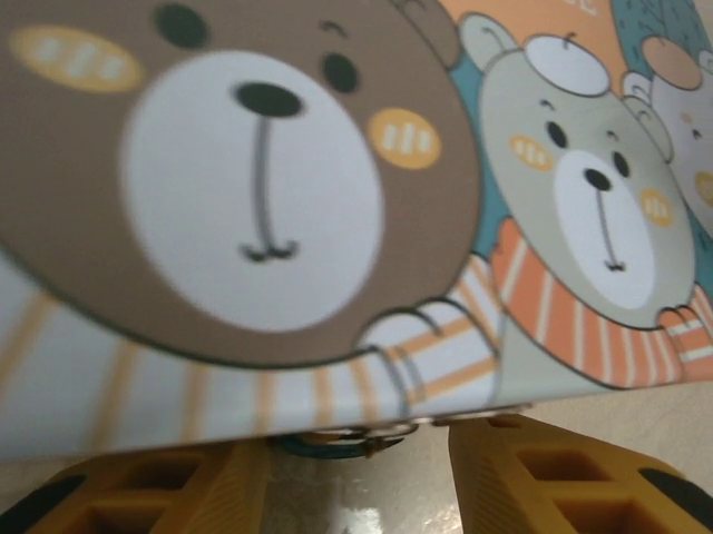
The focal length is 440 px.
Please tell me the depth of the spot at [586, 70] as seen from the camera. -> 2.8 inches
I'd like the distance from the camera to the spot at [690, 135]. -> 3.2 inches
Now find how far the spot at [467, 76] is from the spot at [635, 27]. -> 2.1 inches
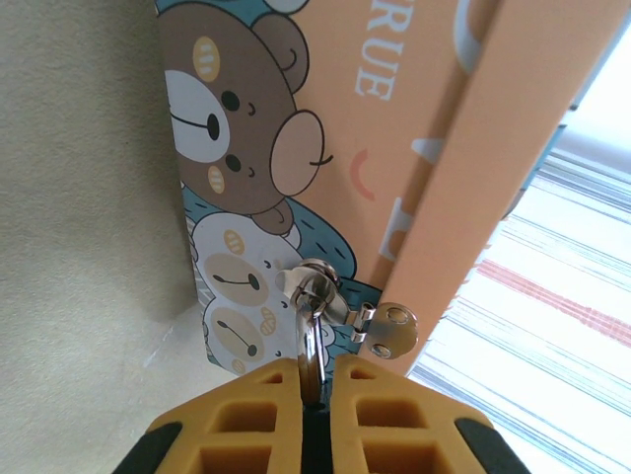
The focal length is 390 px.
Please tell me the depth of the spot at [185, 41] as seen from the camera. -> 3.2 inches
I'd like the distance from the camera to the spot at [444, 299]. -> 3.4 inches
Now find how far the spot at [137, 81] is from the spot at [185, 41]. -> 0.9 inches
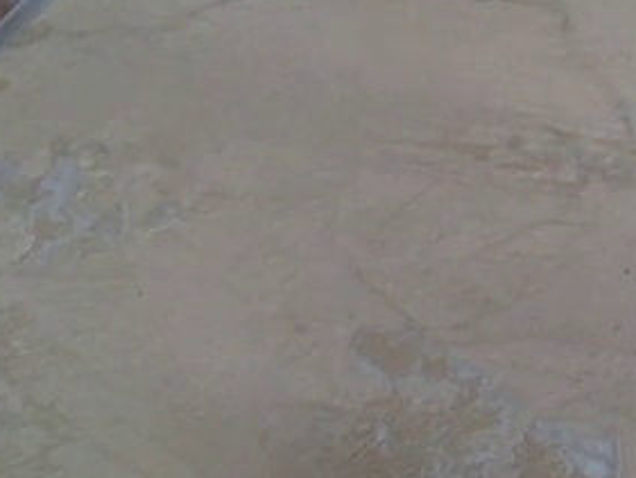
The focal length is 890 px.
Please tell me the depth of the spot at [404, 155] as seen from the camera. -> 10.4 inches
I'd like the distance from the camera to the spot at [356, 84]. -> 11.2 inches
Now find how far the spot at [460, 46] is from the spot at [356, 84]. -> 1.5 inches
